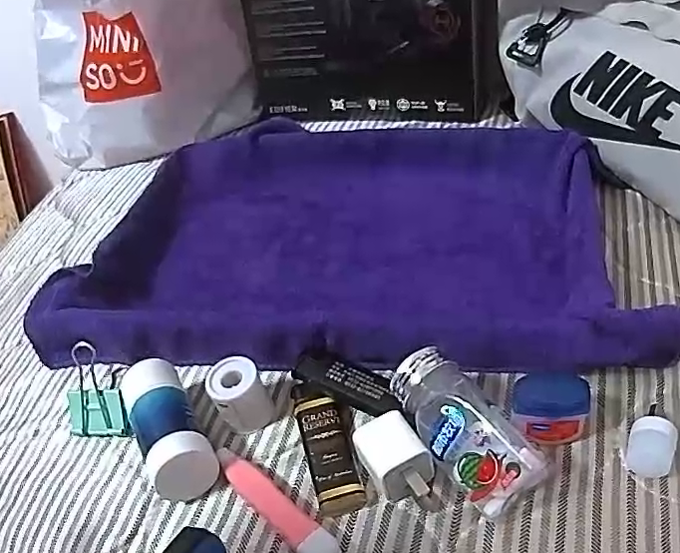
How far from the camera would you say the small blue jar at column 551, row 406 is?
25.5 cm
What's the range from the camera to the pink tube at column 280, row 511?
26.4 cm
I need to know if the white charger at column 395, row 456 is closer than 63 cm to the camera. Yes or no?
yes
Estimate how far from the lens the blue-and-white cylinder at column 166, row 426 is.
29.0 cm
What distance separates the purple towel at column 360, row 240 from the blue-and-white cylinder at column 166, row 426?
18.9 cm
Which one is more distant from the lens: the purple towel at column 360, row 240 or the dark box at column 335, row 454?
the purple towel
